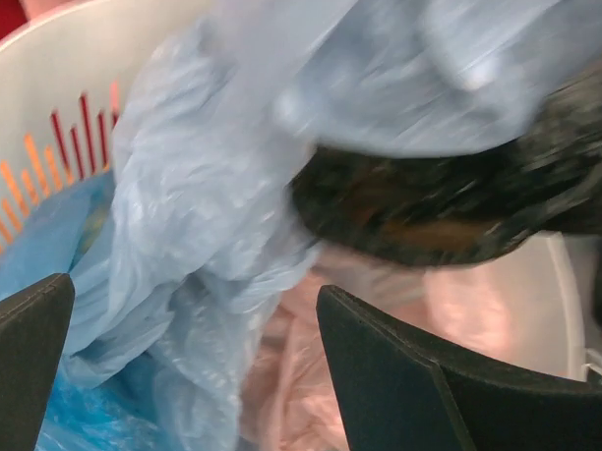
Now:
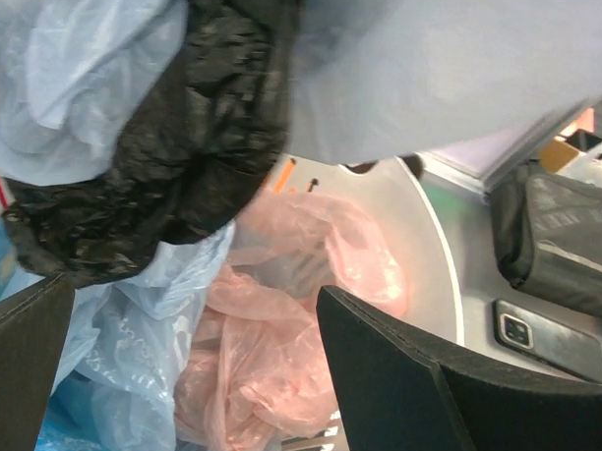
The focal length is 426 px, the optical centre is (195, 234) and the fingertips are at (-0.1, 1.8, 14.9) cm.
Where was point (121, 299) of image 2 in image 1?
[197, 285]
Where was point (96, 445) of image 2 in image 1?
[154, 426]
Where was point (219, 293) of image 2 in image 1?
[293, 293]
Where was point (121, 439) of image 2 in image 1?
[180, 427]
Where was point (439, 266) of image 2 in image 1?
[554, 324]
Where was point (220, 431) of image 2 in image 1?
[275, 437]
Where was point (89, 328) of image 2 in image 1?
[163, 311]
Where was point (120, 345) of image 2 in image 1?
[193, 334]
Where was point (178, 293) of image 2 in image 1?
[259, 291]
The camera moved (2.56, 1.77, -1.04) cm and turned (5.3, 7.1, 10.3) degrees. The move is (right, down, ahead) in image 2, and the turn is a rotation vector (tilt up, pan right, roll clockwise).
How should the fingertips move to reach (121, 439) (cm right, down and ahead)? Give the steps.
Same point in image 1: (180, 427)
Lens distortion: small
With the camera's turn undone = (180, 427) rotated by (-5.3, -7.1, -10.3) degrees = (165, 483)
Shift in x = 165 − 121 = 44 px
Pixels from centre = 165 − 195 = -30 px
Depth = (focal length × move right − pixels from centre × move ahead) / shift = (426 × 2.56 − (-30) × (-1.04)) / 44 = (1090.56 − 31.2) / 44 = 1059.36 / 44 = 24.1 cm
Right of the camera = (x − centre x) × depth / focal length = (121 − 195) × 24.1 / 426 = -4.2 cm
Down from the camera = (y − centre y) × depth / focal length = (439 − 234) × 24.1 / 426 = 11.6 cm
Offset = (right, down, depth) − fingertips = (-4.2, 11.6, 24.1) − (-0.1, 1.8, 14.9) = (-4.1, 9.8, 9.2) cm
Is that point where the fingertips would close? no
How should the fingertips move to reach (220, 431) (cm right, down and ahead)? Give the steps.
Same point in image 1: (275, 437)
Lens distortion: small
With the camera's turn undone = (275, 437) rotated by (-5.3, -7.1, -10.3) degrees = (263, 469)
Shift in x = 263 − 220 = 43 px
Pixels from centre = 263 − 195 = 68 px
Depth = (focal length × move right − pixels from centre × move ahead) / shift = (426 × 2.56 − 68 × (-1.04)) / 43 = (1090.56 − (-70.72)) / 43 = 1161.28 / 43 = 27.0 cm
Right of the camera = (x − centre x) × depth / focal length = (220 − 195) × 27.0 / 426 = 1.6 cm
Down from the camera = (y − centre y) × depth / focal length = (431 − 234) × 27.0 / 426 = 12.5 cm
Offset = (right, down, depth) − fingertips = (1.6, 12.5, 27.0) − (-0.1, 1.8, 14.9) = (1.7, 10.7, 12.1) cm
Is that point where the fingertips would close? no
